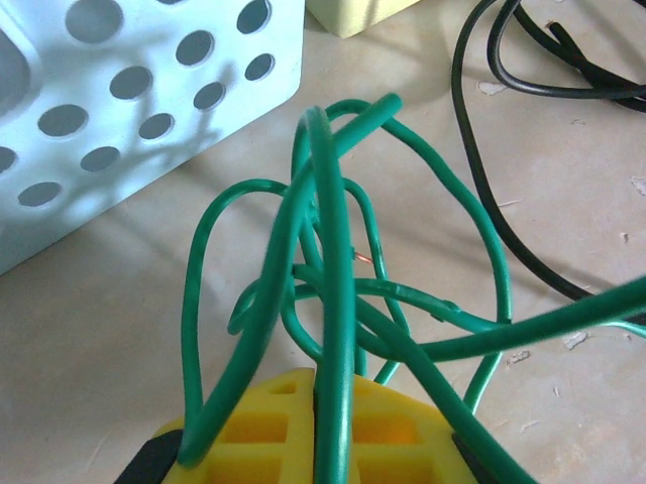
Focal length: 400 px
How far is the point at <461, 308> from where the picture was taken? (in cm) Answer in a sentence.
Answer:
The point at <461, 308> is at a depth of 10.5 centimeters.
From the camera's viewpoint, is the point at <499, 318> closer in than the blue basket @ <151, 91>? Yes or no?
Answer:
no
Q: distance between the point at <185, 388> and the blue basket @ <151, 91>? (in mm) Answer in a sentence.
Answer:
Measured in 3D, the distance from the point at <185, 388> to the blue basket @ <151, 91> is 67 millimeters.
